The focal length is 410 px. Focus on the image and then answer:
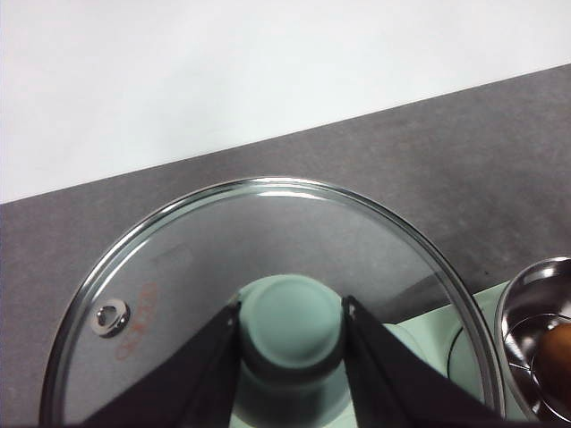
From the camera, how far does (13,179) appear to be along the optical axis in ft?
1.55

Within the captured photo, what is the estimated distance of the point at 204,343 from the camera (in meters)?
0.09

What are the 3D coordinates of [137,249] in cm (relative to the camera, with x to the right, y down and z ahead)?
(-5.9, 1.4, 16.5)

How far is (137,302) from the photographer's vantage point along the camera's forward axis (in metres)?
0.16

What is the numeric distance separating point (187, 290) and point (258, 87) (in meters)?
0.38

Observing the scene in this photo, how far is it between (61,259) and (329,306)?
16.99 inches

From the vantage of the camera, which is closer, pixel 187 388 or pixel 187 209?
pixel 187 388

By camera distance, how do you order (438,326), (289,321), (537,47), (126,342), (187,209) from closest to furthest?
(289,321) < (126,342) < (187,209) < (438,326) < (537,47)

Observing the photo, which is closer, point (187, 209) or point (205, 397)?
point (205, 397)

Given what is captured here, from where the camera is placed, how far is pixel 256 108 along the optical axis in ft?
1.72

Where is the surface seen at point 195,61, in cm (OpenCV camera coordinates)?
(-9.7, -16.5, 44.1)

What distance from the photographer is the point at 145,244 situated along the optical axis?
0.17m

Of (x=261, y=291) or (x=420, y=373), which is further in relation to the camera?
(x=261, y=291)

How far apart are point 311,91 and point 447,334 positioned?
339 mm

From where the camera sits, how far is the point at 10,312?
41.6 centimetres

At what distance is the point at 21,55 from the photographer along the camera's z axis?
37.3cm

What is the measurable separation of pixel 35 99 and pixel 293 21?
0.28 m

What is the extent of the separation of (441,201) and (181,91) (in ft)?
1.14

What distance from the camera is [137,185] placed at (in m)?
0.52

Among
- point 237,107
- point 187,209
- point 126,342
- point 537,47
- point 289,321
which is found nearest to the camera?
point 289,321

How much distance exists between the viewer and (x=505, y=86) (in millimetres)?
662

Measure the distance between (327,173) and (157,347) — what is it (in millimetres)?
415

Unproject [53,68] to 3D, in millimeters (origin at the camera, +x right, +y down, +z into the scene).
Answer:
(-221, -139, 393)
